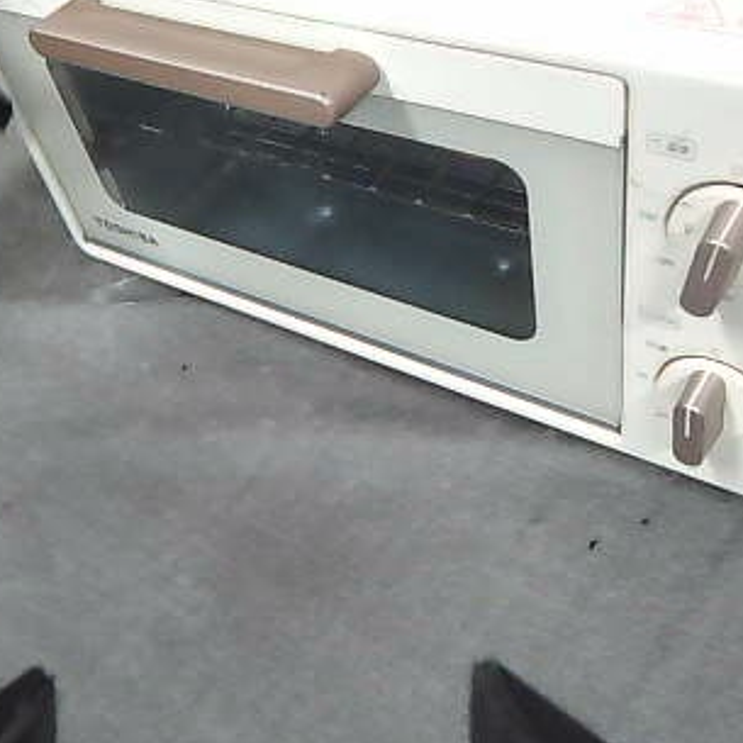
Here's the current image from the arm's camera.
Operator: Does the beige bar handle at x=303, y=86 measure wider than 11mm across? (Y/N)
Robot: Y
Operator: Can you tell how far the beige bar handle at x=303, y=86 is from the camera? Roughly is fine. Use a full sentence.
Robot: The z-distance from the camera to the beige bar handle at x=303, y=86 is 14in.
